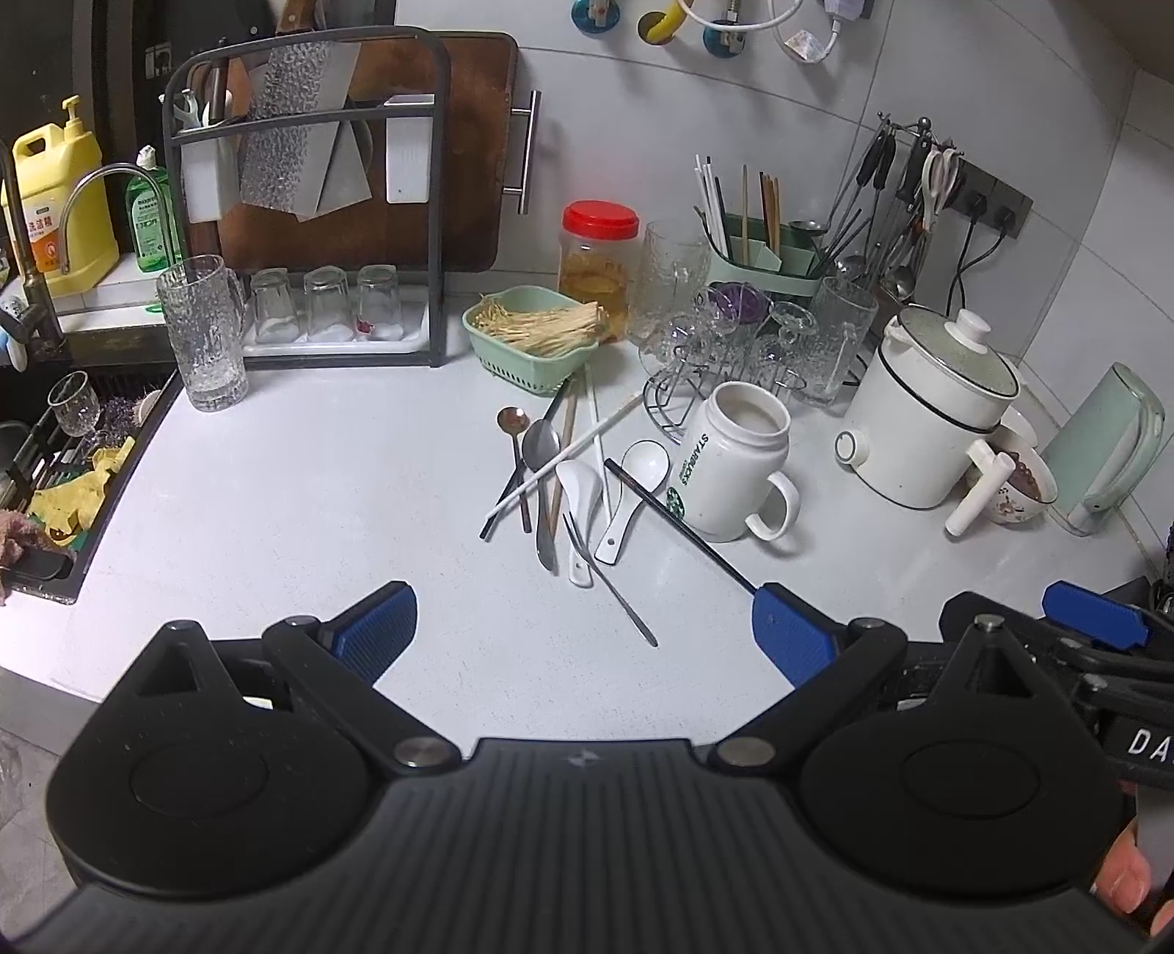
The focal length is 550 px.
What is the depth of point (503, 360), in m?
0.574
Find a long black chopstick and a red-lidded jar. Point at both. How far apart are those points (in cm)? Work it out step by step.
Long black chopstick: pixel (679, 525), depth: about 48.6 cm
Red-lidded jar: pixel (599, 254), depth: about 61.5 cm
Offset in the image plane: about 30.8 cm
Depth offset = 61.5 - 48.6 = 12.9 cm
Distance = sqrt(offset in the image plane^2 + depth offset^2) = sqrt(30.8^2 + 12.9^2) = 33.4 cm
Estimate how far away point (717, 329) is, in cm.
55.8
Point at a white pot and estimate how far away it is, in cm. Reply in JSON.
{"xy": [929, 412], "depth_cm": 47.9}
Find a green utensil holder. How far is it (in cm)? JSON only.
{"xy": [764, 257], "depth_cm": 65.4}
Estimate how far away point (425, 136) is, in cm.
43.4
